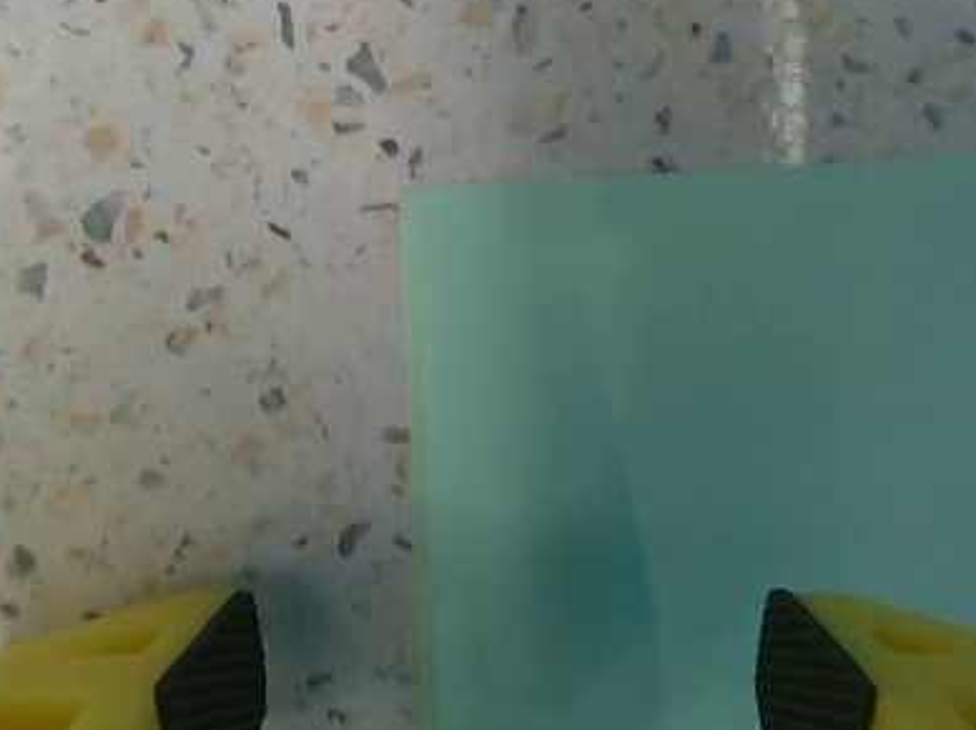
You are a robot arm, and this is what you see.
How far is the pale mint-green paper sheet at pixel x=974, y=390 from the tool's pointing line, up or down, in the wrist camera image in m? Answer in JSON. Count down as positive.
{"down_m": -0.010}

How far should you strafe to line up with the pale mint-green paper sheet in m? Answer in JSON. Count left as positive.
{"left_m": -0.054}

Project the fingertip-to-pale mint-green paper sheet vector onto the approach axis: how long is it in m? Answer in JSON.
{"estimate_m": 0.028}

